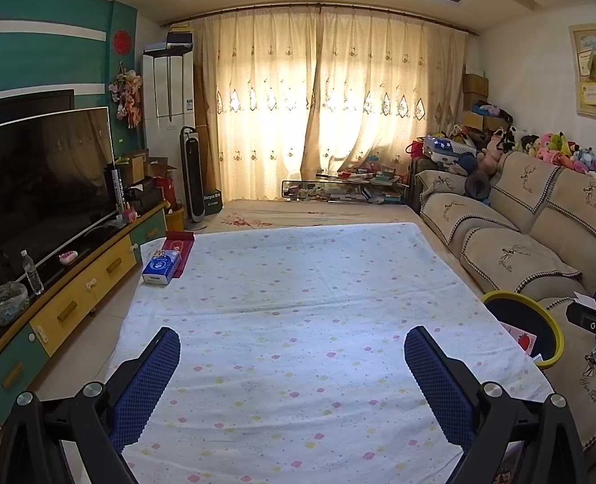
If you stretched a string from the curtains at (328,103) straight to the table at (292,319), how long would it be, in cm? A string stretched from the curtains at (328,103) to the table at (292,319) would measure 282.8 cm.
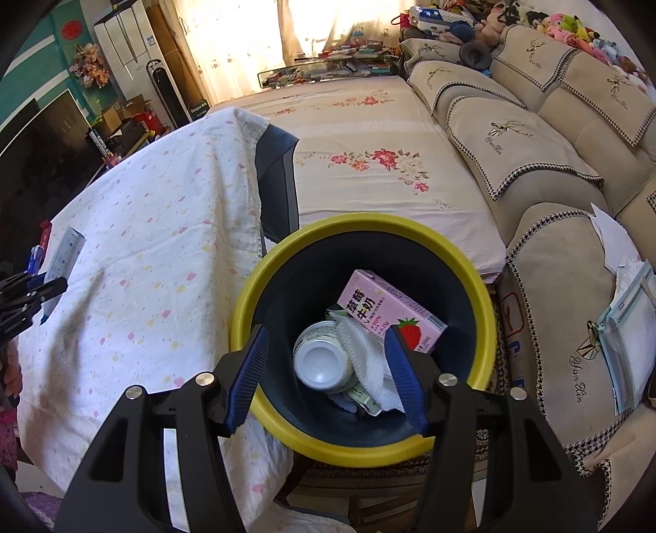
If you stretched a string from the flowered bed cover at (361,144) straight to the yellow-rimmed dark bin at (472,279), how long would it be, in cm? A string stretched from the flowered bed cover at (361,144) to the yellow-rimmed dark bin at (472,279) would measure 112.0 cm.
